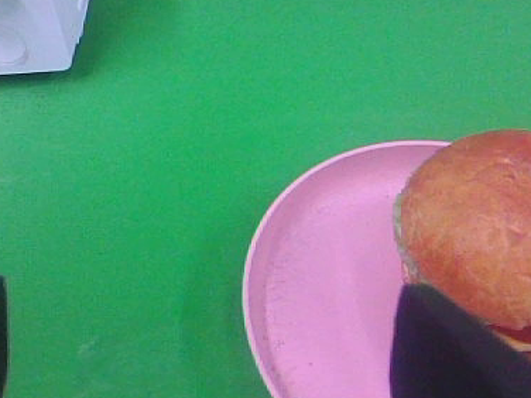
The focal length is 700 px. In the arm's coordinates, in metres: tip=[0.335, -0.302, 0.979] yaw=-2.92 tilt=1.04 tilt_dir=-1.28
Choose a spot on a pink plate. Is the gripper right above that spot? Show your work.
Pink plate: at (319, 299)
Where the gripper would land: below the image
Error right in the image ≈ 0.042 m
Error up in the image ≈ 0.124 m
Image right, in the arm's axes = (cos(yaw), sin(yaw)) = (cos(-2.92), sin(-2.92)) = (-0.976, -0.220)
Image up, in the arm's axes = (-sin(yaw), cos(yaw)) = (0.220, -0.976)
Move = error right × image right + error up × image up = 0.042 × (-0.976, -0.220) + 0.124 × (0.220, -0.976) = (-0.014, -0.130) m
Goal = tip + move = (0.335, -0.302) + (-0.014, -0.130) = (0.321, -0.432) m
Length of the move = √((-0.014)² + (-0.130)²) = 0.131 m
Lined up (within 0.02 m)? 0.131 ≥ 0.02, so no
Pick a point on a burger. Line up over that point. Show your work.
Burger: at (517, 220)
Where the gripper would land: below the image
Error right in the image ≈ 0.119 m
Error up in the image ≈ 0.111 m
Image right, in the arm's axes = (cos(yaw), sin(yaw)) = (cos(-2.92), sin(-2.92)) = (-0.976, -0.220)
Image up, in the arm's axes = (-sin(yaw), cos(yaw)) = (0.220, -0.976)
Move = error right × image right + error up × image up = 0.119 × (-0.976, -0.220) + 0.111 × (0.220, -0.976) = (-0.092, -0.135) m
Goal = tip + move = (0.335, -0.302) + (-0.092, -0.135) = (0.243, -0.437) m
Length of the move = √((-0.092)² + (-0.135)²) = 0.163 m
Already lined up (within 0.02 m)? 0.163 ≥ 0.02, so no
